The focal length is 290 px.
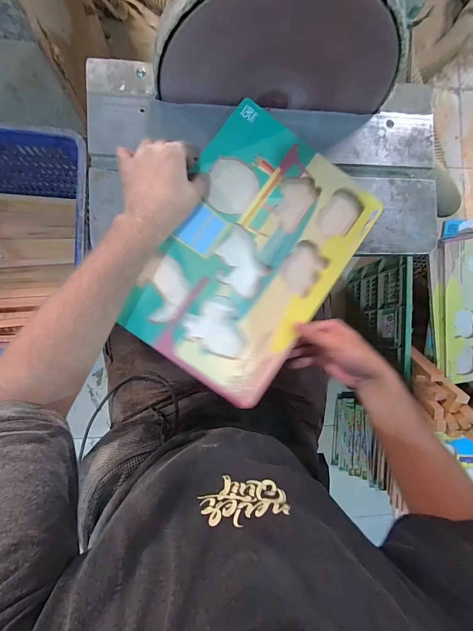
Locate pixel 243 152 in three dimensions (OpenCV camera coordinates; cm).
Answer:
(1.0, -22.3, 39.3)

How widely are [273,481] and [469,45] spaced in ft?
5.295

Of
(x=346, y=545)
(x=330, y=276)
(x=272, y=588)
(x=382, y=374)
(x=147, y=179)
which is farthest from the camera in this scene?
(x=330, y=276)

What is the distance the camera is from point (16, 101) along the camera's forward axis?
1.893 ft

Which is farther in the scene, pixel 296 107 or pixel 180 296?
pixel 296 107

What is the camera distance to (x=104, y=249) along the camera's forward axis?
0.945ft

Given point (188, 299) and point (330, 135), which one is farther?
point (330, 135)

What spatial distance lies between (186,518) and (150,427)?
0.209m

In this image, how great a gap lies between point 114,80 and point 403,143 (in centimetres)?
41.8

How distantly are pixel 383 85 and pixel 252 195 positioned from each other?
22.7cm

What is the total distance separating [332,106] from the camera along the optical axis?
0.424 meters

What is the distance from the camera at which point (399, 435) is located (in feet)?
1.211

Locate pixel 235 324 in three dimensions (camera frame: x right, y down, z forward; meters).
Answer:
(-0.001, 0.013, 0.387)

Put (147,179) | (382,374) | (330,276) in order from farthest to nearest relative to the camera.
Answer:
(330,276), (382,374), (147,179)

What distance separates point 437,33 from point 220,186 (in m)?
1.345

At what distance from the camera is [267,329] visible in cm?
38.6

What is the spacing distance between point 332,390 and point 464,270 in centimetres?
49.3

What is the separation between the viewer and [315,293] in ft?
1.302

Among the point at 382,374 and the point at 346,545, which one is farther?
the point at 382,374

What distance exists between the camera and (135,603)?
0.181 metres

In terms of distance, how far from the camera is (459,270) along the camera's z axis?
65.3 cm

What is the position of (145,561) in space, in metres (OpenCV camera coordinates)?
(-0.066, 0.178, 0.208)

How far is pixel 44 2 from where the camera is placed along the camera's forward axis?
48.0 cm
